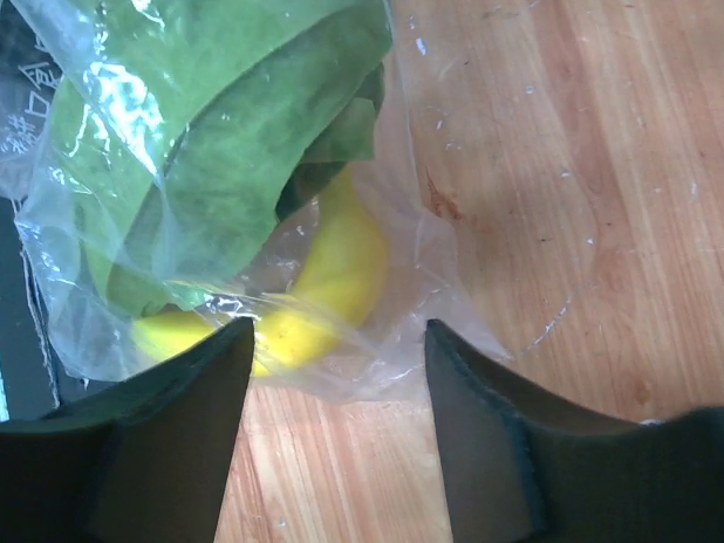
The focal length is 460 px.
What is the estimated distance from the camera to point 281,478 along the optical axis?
0.24m

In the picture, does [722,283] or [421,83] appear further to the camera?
[421,83]

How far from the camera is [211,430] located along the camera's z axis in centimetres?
10.3

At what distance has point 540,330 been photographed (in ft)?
0.64

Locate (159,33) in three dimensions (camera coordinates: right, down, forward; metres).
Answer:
(-0.054, -0.064, 0.120)

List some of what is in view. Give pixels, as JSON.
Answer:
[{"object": "banana", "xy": [336, 269]}]

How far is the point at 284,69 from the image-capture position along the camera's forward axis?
0.385ft

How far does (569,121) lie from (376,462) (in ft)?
0.59

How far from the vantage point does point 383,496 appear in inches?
8.74

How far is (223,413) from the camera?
0.369ft

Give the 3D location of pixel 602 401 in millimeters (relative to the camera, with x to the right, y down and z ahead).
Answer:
(99, 54, 187)

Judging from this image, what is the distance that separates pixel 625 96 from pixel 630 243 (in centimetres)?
5.9

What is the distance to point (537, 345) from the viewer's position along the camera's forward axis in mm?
195

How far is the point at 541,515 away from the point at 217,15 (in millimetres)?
130

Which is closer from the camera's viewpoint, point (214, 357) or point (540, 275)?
point (214, 357)

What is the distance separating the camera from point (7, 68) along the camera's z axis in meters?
0.15

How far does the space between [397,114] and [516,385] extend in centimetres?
15.8

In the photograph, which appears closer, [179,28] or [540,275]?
[179,28]
